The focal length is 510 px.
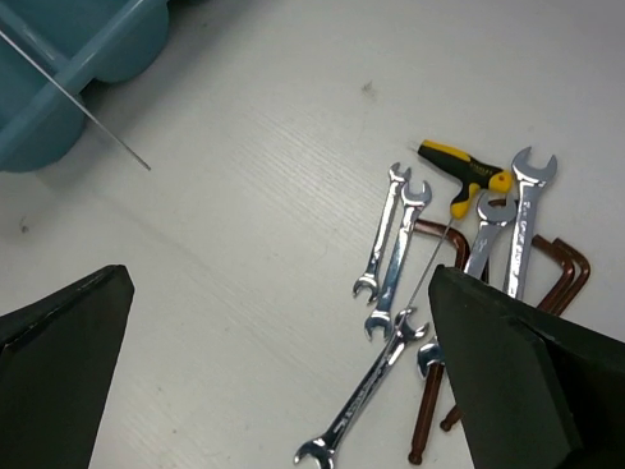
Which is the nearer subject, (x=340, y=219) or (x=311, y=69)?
(x=340, y=219)

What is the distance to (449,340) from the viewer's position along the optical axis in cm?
13.7

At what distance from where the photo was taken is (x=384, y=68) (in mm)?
459

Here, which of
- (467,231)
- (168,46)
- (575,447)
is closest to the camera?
(575,447)

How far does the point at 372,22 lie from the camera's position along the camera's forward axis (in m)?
0.474

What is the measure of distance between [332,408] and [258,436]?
0.061m

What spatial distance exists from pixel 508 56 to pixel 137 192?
356 millimetres

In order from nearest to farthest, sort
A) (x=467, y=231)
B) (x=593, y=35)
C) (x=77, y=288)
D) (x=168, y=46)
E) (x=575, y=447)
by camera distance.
(x=575, y=447) → (x=77, y=288) → (x=467, y=231) → (x=593, y=35) → (x=168, y=46)

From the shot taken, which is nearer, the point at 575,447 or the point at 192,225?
the point at 575,447

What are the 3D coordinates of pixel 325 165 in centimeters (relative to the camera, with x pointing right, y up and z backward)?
(1.1, 6.1, -44.2)

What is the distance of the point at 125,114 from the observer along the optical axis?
48.8 cm

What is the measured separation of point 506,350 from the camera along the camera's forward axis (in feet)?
0.334

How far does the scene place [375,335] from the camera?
15.63 inches

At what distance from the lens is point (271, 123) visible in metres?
0.461

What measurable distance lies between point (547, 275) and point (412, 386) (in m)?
0.131

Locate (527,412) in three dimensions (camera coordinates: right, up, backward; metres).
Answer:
(0.038, -0.032, -0.095)

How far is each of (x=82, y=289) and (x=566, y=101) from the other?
0.425 meters

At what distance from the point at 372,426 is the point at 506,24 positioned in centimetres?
36.1

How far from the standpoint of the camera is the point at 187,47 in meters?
0.500

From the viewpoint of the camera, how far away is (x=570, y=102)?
0.424 meters

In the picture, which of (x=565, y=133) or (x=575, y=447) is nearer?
(x=575, y=447)

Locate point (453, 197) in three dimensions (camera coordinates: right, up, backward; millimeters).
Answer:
(114, 31, -417)

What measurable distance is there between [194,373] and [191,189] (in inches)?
6.35
